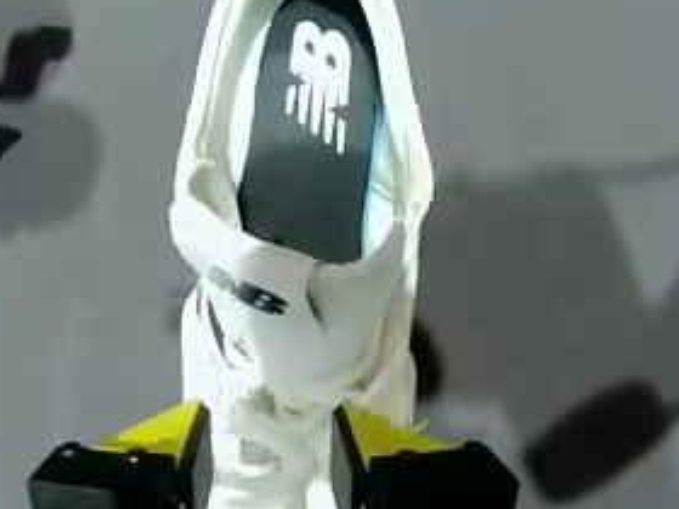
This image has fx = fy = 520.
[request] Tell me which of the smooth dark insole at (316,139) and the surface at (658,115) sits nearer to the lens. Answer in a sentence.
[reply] The smooth dark insole at (316,139) is in front.
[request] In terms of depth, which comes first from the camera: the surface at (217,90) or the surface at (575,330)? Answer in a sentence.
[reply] That would be the surface at (217,90).
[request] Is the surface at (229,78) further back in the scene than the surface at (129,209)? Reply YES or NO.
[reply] NO
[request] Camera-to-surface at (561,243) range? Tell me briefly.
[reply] Depth: 26.3 cm.
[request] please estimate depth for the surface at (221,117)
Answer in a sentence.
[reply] That's 19.1 cm.
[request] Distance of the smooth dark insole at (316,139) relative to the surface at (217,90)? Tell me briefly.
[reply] Roughly 5.5 cm.
